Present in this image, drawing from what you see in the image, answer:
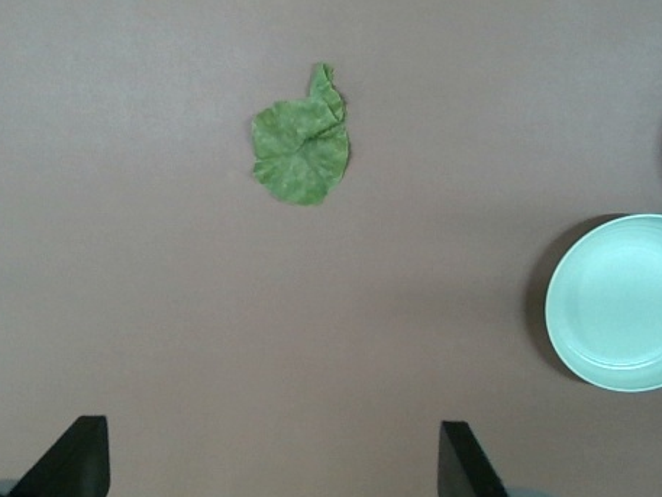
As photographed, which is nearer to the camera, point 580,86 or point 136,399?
point 580,86

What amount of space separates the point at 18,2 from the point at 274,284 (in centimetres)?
40.7

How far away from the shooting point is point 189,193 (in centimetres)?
61.0

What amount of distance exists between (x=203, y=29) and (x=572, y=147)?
41.0 cm

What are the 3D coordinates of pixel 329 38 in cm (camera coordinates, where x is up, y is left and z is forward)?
(21.9, 0.2, 58.1)

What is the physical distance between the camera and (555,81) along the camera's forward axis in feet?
1.938

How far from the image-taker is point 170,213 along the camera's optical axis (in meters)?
0.614

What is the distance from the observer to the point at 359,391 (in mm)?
654

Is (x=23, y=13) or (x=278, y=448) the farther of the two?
(x=278, y=448)

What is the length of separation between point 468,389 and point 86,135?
51.4 cm

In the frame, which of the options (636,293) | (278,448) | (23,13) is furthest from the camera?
(278,448)

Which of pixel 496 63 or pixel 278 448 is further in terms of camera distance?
pixel 278 448

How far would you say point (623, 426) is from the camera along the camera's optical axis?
0.662 m

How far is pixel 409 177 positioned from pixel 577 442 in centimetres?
36.9

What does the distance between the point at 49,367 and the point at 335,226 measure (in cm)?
37.3

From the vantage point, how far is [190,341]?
2.105 feet

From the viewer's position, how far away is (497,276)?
0.629 m

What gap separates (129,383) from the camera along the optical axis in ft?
2.135

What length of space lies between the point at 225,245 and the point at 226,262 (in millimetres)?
20

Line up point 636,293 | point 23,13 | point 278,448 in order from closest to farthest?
point 23,13 < point 636,293 < point 278,448

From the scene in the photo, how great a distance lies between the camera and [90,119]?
59.5 centimetres

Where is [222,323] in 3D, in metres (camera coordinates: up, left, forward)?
(-0.086, 0.124, 0.638)

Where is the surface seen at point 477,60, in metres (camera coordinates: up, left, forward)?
(0.197, -0.152, 0.586)
